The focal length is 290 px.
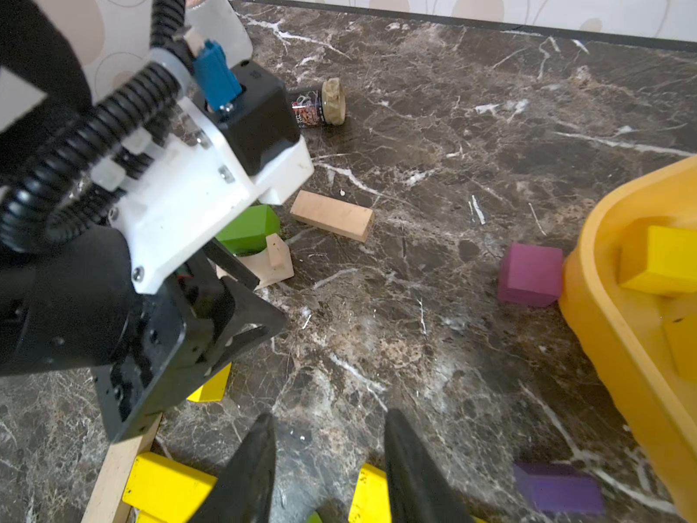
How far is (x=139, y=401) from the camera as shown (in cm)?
10.7

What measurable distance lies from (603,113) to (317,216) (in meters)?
0.251

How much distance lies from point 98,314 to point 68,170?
55 mm

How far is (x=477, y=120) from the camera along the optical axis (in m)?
0.279

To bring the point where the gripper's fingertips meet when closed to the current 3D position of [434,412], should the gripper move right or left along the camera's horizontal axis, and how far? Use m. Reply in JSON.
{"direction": "right", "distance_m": 0.065}

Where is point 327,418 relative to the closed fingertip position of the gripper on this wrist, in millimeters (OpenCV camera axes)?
(-10, 59, 123)

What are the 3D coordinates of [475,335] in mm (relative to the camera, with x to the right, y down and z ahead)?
(90, 49, 219)

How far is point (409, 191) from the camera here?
0.269 meters

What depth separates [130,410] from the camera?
114 mm

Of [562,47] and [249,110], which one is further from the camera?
[562,47]

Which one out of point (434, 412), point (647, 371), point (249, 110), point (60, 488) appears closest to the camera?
point (249, 110)

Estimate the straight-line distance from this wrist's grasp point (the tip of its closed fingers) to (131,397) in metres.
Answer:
0.083

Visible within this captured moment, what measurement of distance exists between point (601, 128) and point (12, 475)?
1.942 feet

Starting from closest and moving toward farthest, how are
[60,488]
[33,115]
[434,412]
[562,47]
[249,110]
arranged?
[33,115], [249,110], [434,412], [60,488], [562,47]

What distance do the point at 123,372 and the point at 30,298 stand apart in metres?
0.046

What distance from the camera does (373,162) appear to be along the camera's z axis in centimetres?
28.7

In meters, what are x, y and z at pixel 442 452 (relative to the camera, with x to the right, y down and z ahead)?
(0.061, 0.117, 0.199)

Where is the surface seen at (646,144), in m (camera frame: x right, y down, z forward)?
(0.228, -0.084, 0.241)

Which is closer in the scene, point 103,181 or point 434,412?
point 103,181

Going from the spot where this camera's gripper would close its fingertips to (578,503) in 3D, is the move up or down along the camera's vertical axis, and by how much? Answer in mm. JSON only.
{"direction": "down", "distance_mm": 63}

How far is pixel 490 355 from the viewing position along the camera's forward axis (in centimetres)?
21.2

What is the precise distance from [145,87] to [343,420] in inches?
8.40

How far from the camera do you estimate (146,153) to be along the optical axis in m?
0.097

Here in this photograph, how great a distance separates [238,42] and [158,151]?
34.9 centimetres

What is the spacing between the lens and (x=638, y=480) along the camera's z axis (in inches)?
7.01

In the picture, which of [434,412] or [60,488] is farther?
[60,488]

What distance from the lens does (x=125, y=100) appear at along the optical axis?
3.07 inches
